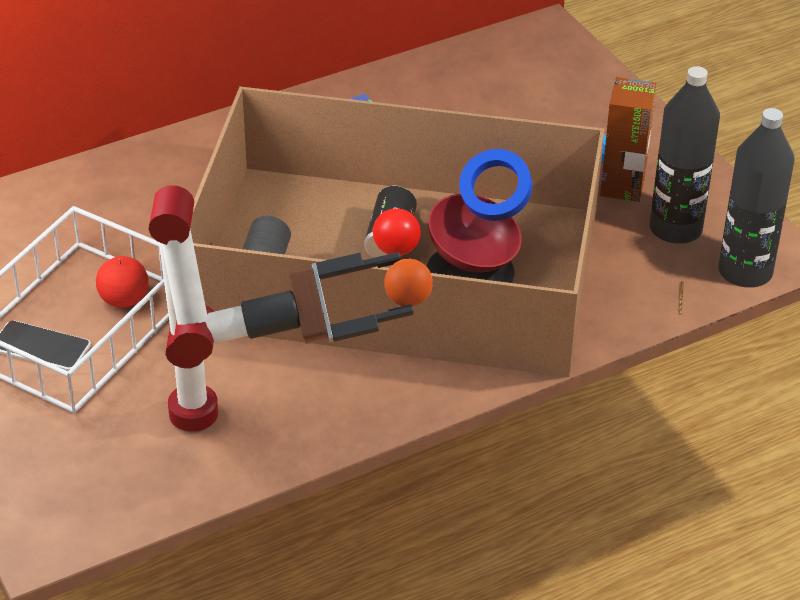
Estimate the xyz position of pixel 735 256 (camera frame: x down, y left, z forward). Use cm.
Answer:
(-6.8, -52.8, 305.9)

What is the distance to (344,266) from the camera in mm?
2676

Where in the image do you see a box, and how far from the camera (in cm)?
(627, 139), 316.3 cm

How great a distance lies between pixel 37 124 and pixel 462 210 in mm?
730

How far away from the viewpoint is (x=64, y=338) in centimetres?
297.7

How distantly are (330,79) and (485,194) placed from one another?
16.80 inches

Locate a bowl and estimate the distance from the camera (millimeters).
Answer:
(472, 236), 3134 millimeters

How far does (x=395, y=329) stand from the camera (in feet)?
9.630

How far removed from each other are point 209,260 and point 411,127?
1.511ft

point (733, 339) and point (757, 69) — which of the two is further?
point (757, 69)

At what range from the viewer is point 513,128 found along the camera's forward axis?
10.294 ft

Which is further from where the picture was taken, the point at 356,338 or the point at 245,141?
the point at 245,141

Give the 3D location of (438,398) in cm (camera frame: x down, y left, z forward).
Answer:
(14.7, -5.7, 290.2)

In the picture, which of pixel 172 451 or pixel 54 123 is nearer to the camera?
pixel 172 451

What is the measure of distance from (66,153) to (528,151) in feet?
2.598

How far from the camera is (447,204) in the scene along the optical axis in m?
3.117

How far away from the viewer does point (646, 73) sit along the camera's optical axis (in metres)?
4.583

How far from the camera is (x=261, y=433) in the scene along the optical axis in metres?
2.846

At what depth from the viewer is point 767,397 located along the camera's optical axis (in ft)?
12.459
